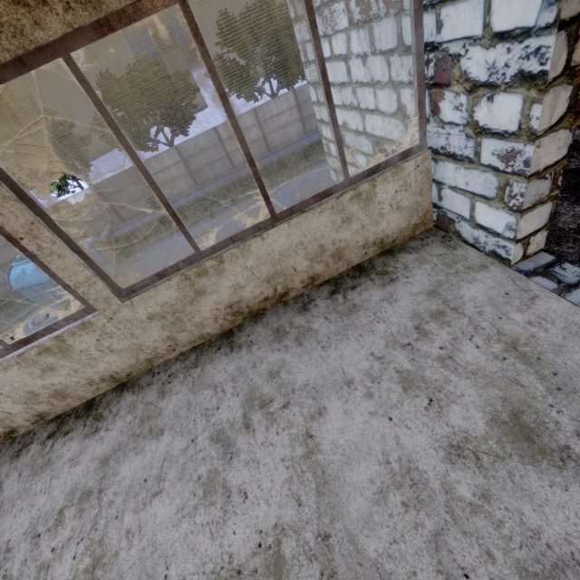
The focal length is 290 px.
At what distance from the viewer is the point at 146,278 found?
246 cm

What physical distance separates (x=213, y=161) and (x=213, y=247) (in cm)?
2033

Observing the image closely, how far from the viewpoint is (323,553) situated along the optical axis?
1.51m

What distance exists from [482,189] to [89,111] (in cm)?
8991

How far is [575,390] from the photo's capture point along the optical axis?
1.64m

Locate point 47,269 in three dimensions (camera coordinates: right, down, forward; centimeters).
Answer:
(-182, -15, 218)

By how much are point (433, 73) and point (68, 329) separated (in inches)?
140

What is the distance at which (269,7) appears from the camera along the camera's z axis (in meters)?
17.4

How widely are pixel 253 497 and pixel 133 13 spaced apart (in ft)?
9.47

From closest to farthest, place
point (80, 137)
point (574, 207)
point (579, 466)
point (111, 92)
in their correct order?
point (579, 466), point (574, 207), point (111, 92), point (80, 137)

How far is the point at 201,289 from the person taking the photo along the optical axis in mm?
2643

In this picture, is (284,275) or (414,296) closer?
(414,296)

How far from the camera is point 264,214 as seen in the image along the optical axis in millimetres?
15867

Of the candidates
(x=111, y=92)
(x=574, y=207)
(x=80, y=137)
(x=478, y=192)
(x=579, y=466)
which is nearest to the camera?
(x=579, y=466)

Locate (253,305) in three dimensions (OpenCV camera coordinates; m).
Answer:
(-0.37, 0.16, 2.93)

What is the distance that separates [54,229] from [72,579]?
2.27 metres

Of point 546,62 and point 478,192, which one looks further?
point 478,192

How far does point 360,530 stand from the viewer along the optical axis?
1523 mm

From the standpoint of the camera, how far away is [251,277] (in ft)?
8.98

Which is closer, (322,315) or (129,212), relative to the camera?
(322,315)

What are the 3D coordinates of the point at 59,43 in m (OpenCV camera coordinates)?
(-1.25, -1.33, 1.57)

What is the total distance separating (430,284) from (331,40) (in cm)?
291

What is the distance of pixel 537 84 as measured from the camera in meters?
1.58
